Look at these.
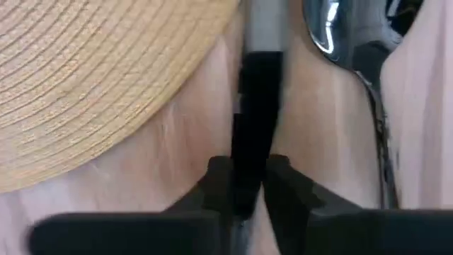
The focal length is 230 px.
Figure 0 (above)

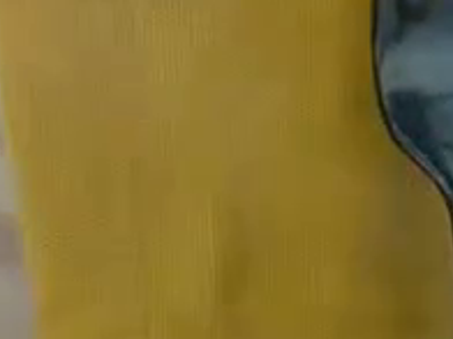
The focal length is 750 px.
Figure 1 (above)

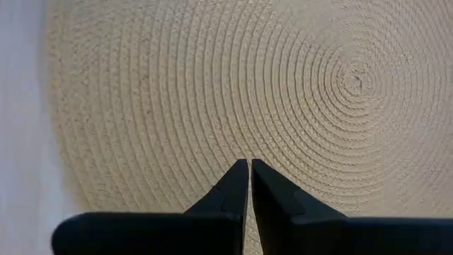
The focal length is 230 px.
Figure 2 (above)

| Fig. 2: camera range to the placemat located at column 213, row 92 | 0.141 m |
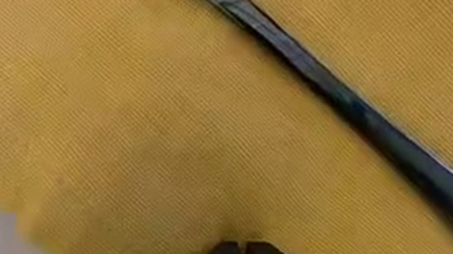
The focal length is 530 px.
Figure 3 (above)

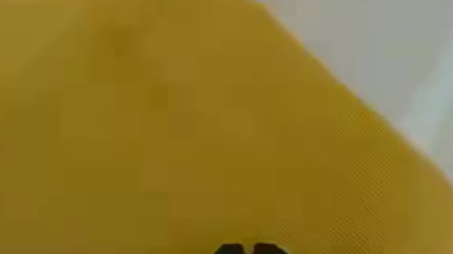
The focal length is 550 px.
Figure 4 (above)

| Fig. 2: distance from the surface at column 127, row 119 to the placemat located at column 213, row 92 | 0.052 m |
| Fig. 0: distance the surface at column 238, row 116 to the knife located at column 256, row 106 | 0.008 m |
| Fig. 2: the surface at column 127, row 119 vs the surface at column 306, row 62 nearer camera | the surface at column 127, row 119 |
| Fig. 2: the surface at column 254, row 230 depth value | 0.143 m |
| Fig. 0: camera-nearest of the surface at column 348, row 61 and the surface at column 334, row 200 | the surface at column 334, row 200 |
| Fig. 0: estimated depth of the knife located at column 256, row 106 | 0.091 m |
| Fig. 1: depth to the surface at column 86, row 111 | 0.128 m |
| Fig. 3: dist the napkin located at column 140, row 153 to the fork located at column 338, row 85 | 0.042 m |
